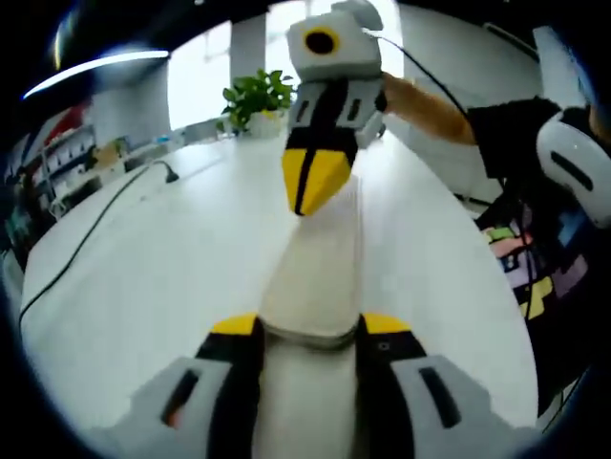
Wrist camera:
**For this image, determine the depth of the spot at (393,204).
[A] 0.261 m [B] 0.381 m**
A

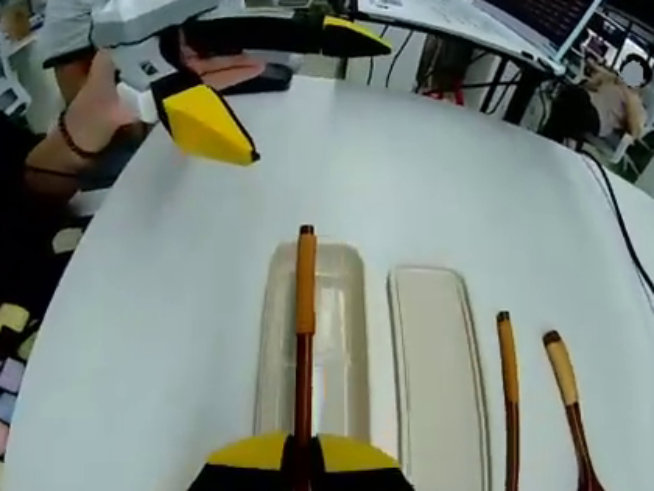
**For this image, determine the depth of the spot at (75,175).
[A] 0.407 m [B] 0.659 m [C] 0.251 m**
C

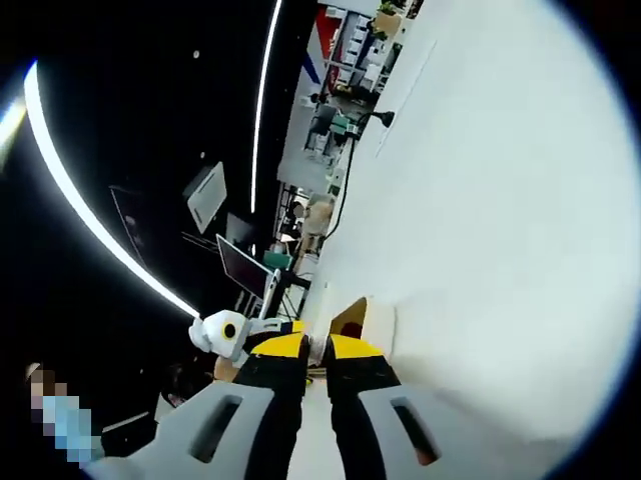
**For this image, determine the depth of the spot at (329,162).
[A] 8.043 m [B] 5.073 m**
B

